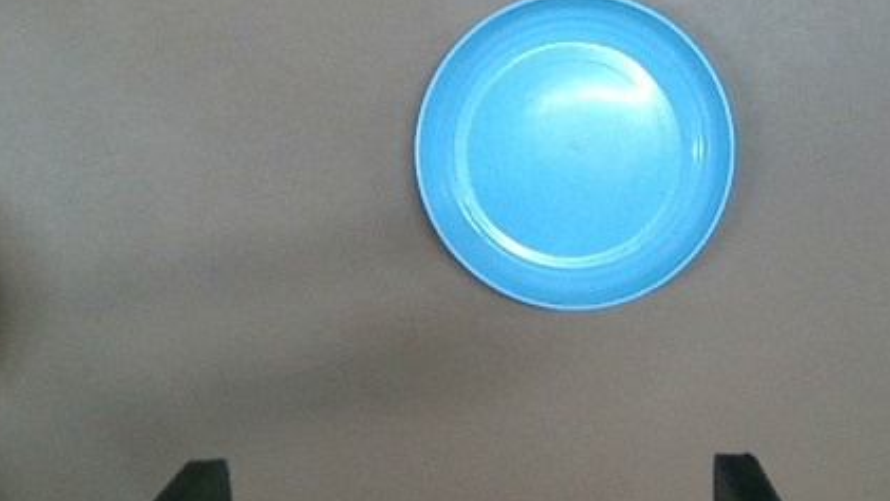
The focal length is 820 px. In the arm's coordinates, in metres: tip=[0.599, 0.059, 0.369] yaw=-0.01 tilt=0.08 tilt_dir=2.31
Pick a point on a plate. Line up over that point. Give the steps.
Plate: at (576, 121)
Spot straight below the gripper: (536, 234)
Error right in the image ≈ 0.026 m
Error up in the image ≈ 0.071 m
Image right, in the arm's axes = (cos(yaw), sin(yaw)) = (cos(-0.01), sin(-0.01)) = (1.000, -0.010)
Image up, in the arm's axes = (-sin(yaw), cos(yaw)) = (0.010, 1.000)
Move = error right × image right + error up × image up = 0.026 × (1.000, -0.010) + 0.071 × (0.010, 1.000) = (0.027, 0.071) m
Goal = tip + move = (0.599, 0.059) + (0.027, 0.071) = (0.626, 0.130) m
Length of the move = √(0.027² + 0.071²) = 0.076 m
Lined up to begin with (within 0.02 m)? 0.076 ≥ 0.02, so no
